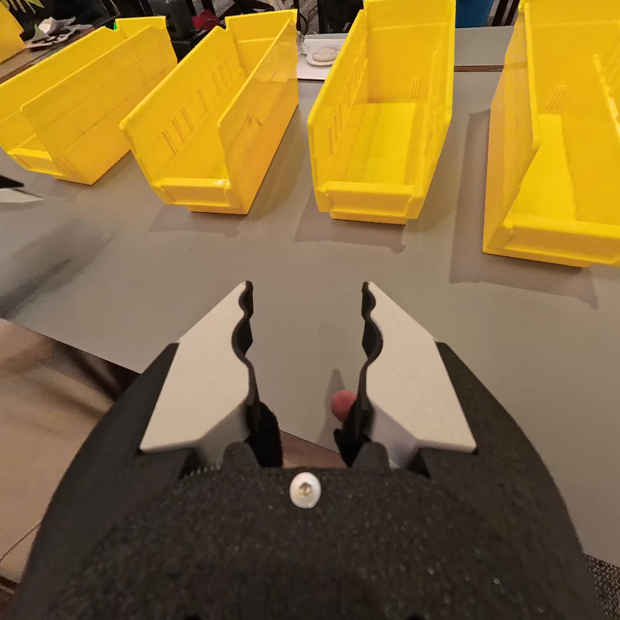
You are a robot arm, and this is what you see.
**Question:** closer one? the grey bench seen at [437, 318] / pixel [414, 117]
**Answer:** the grey bench seen at [437, 318]

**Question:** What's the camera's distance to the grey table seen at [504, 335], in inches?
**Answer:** 8.1 in

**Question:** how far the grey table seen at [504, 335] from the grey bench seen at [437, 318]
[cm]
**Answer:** 5.0 cm

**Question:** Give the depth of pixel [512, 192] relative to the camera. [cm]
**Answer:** 18.7 cm

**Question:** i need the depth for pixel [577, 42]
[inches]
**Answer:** 11.4 in

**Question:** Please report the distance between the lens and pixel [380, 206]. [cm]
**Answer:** 24.5 cm

